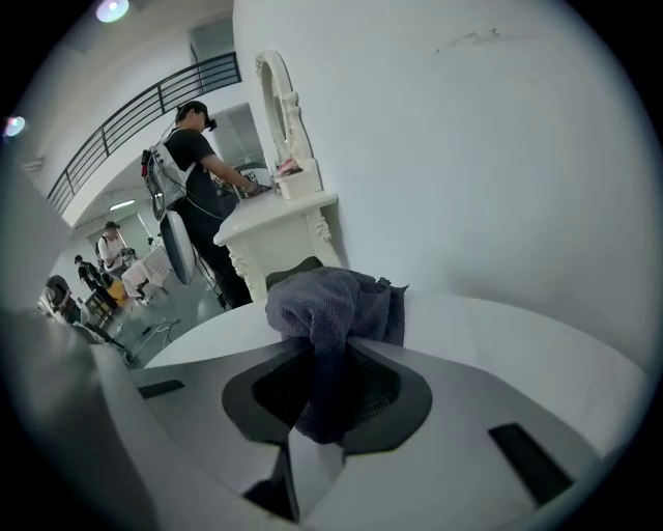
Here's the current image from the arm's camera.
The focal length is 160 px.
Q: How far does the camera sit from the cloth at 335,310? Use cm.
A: 8.2 cm.
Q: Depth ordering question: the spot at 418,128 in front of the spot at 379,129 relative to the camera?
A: Yes.
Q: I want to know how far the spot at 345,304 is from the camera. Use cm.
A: 8.7 cm.
